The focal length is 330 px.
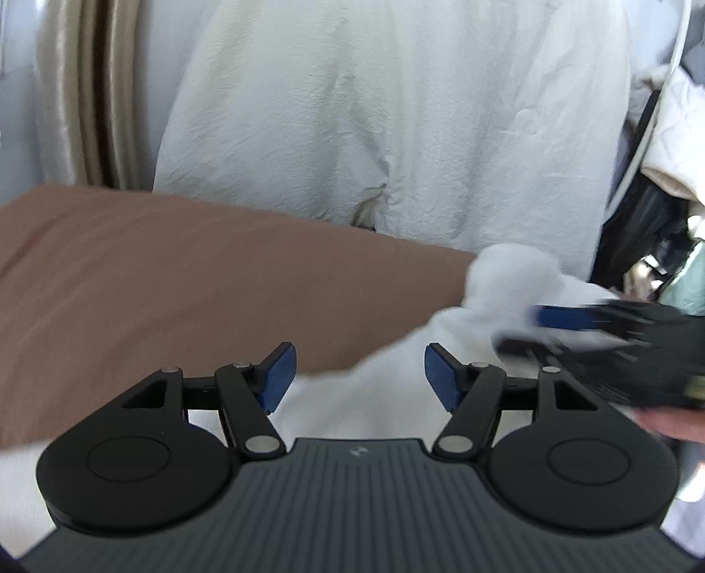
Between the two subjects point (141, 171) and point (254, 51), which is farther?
point (141, 171)

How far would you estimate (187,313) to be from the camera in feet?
0.614

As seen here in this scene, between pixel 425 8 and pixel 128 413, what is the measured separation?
0.513 meters

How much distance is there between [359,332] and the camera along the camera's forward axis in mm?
207

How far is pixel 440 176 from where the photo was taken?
455 mm

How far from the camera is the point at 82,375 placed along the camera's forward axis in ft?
0.446

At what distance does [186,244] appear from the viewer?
0.757 ft

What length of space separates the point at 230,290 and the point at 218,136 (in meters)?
0.366

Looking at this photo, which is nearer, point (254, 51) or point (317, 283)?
point (317, 283)

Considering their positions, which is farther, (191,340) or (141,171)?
(141,171)

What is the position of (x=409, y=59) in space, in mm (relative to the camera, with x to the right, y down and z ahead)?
(70, -309, 372)

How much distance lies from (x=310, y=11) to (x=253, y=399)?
49.5 centimetres

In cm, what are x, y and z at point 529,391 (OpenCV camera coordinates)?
(5.1, 3.1, 8.7)

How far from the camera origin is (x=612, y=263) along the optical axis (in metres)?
0.661

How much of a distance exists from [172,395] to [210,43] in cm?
52.9

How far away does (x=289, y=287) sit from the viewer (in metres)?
0.222

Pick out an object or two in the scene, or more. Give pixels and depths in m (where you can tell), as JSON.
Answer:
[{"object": "large white crinkled cloth", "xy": [397, 110], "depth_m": 0.414}, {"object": "beige curtain", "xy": [106, 97], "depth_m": 0.550}, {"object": "white garment", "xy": [397, 397]}]

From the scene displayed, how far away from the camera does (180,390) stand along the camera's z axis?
0.082 metres
